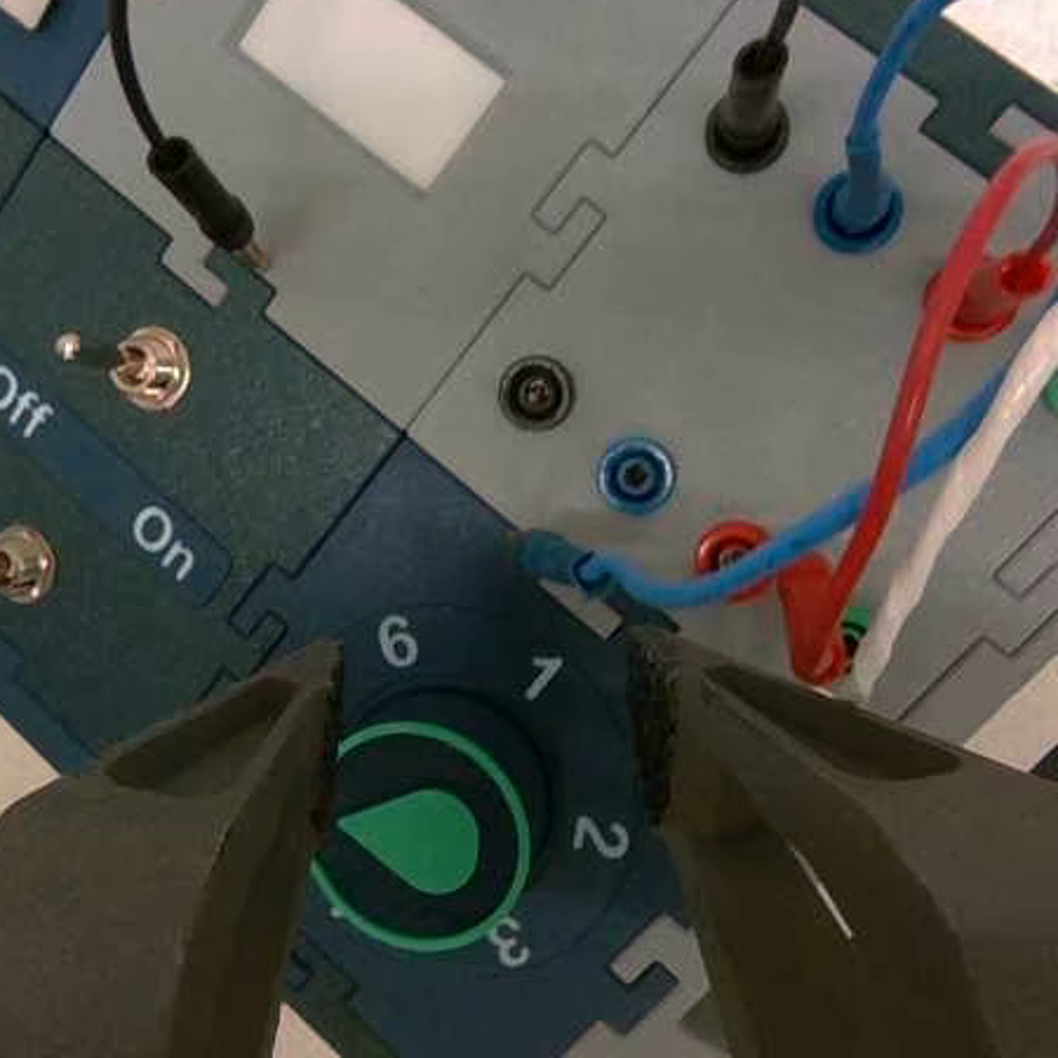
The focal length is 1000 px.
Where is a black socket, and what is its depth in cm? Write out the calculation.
Pixel: (537, 386)
Edges: (499, 392), (574, 392)
Size in the image = 574 - 499 = 75 px
Actual size ≈ 1.4 cm
Distance from the camera = focal length · actual size / size in the image = 1000 · 1.4 / 75 = 18.7 cm
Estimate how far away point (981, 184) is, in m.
0.16
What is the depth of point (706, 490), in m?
0.17
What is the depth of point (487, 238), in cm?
18.2
